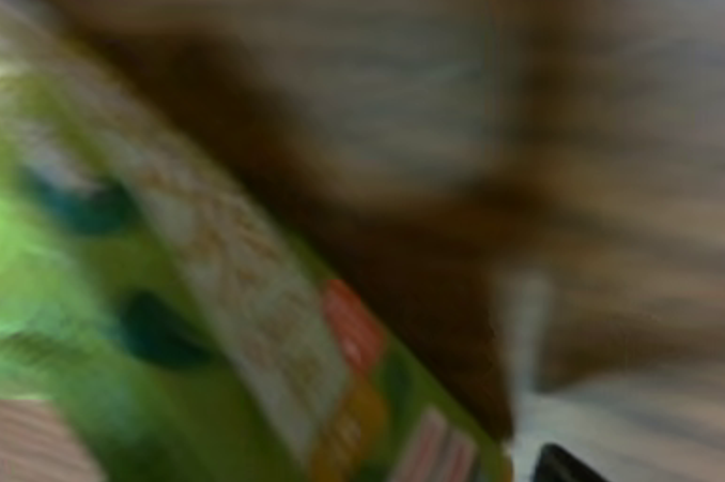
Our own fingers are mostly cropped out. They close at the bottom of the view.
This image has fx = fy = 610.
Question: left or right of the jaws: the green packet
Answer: left

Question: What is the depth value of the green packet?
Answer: 0.066 m

